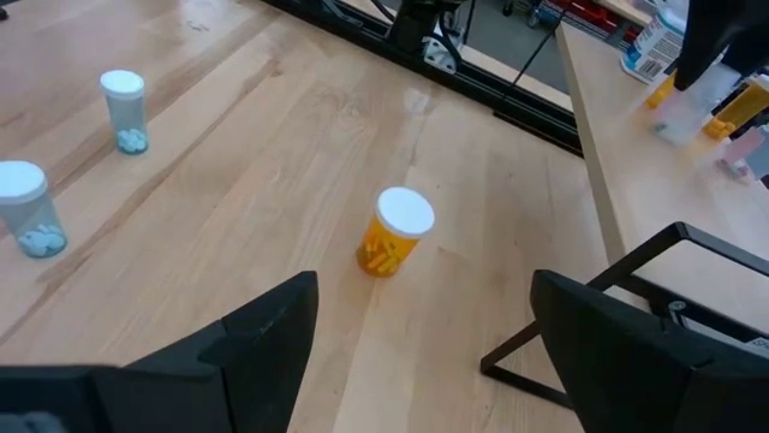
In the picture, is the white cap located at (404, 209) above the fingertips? Yes
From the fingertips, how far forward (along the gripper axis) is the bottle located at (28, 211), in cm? Roughly 10.3 centimeters
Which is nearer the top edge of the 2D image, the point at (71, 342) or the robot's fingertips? The robot's fingertips
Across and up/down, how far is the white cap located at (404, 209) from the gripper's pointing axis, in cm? Right: 0.3 centimeters, down: 3.9 centimeters
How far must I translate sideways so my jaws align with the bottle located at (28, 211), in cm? Left: 20.7 centimeters
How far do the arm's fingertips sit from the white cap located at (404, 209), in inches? Roughly 7.1 inches
